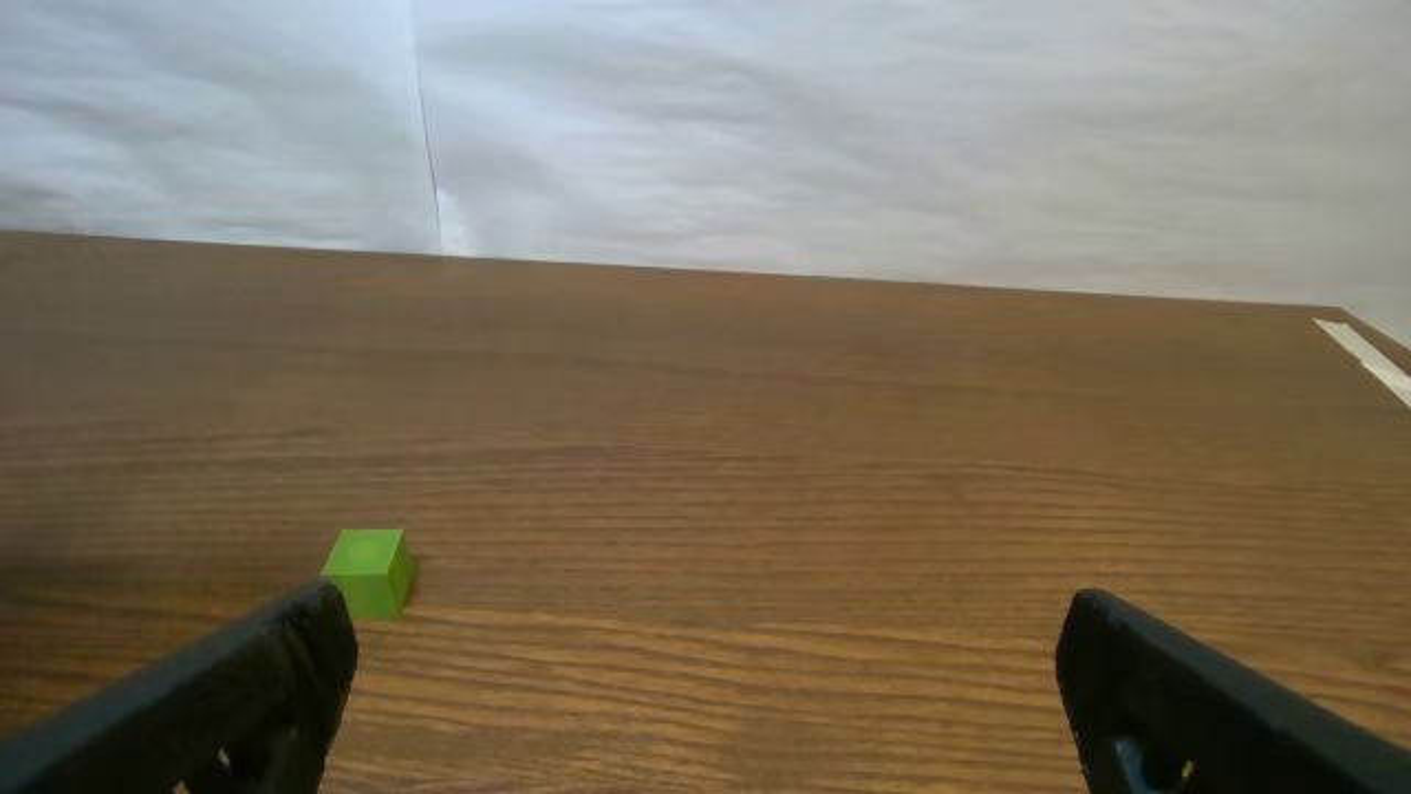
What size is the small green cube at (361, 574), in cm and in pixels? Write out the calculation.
True size ≈ 3.6 cm
Endpoints: (322, 574), (413, 574)
Size in the image = 413 - 322 = 91 px
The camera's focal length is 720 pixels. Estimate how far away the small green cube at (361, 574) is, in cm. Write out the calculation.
Depth = focal length × true size / size in the image = 720 × 3.6 / 91 = 28.5 cm
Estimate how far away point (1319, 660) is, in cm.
31.1
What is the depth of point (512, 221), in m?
0.620
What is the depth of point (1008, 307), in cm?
60.5
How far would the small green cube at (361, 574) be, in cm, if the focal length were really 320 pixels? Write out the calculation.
Depth = focal length × true size / size in the image = 320 × 3.6 / 91 = 12.7 cm
